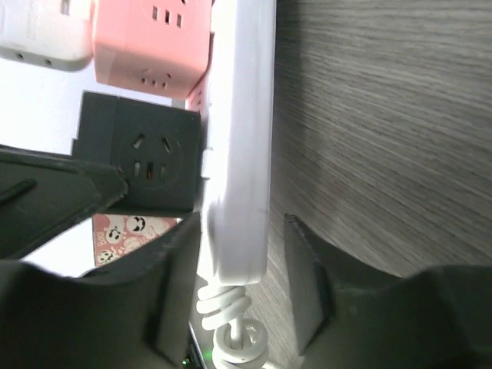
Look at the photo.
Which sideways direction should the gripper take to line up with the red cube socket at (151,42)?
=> left
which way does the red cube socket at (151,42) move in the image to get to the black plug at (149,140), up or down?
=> down
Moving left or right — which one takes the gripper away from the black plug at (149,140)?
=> right
